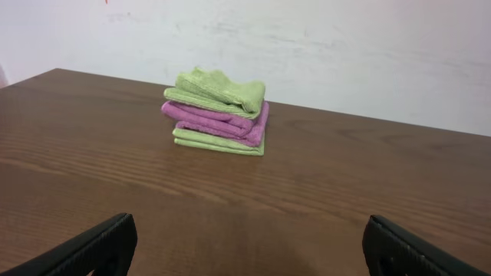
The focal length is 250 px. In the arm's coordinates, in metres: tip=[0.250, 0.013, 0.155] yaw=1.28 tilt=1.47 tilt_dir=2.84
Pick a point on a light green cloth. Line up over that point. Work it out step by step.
Light green cloth: pixel (205, 90)
Spot straight below the gripper: below the picture
Error right in the picture ≈ -0.059 m
Error up in the picture ≈ 0.307 m
Picture right, in the arm's axes = (cos(yaw), sin(yaw)) = (cos(1.28), sin(1.28)) = (0.287, 0.958)
Picture up, in the arm's axes = (-sin(yaw), cos(yaw)) = (-0.958, 0.287)
Move = error right * picture right + error up * picture up = -0.059 * (0.287, 0.958) + 0.307 * (-0.958, 0.287) = (-0.311, 0.032) m
Goal = tip + move = (0.250, 0.013) + (-0.311, 0.032) = (-0.061, 0.045) m
Distance to move = sqrt((-0.311)^2 + 0.032^2) = 0.313 m
Already lined up (within 0.02 m)? 0.313 >= 0.02, so no
